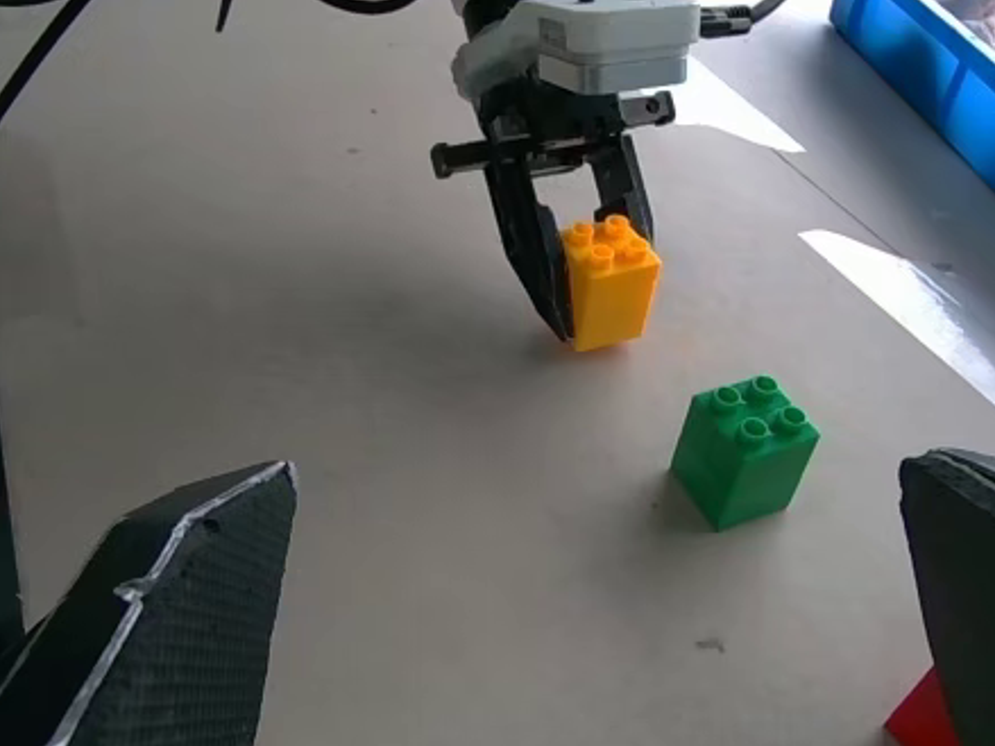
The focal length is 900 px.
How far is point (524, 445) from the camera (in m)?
0.32
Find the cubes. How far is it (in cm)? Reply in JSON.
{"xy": [742, 452], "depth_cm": 27.5}
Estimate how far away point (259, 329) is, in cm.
33.9
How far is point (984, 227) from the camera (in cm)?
46.0
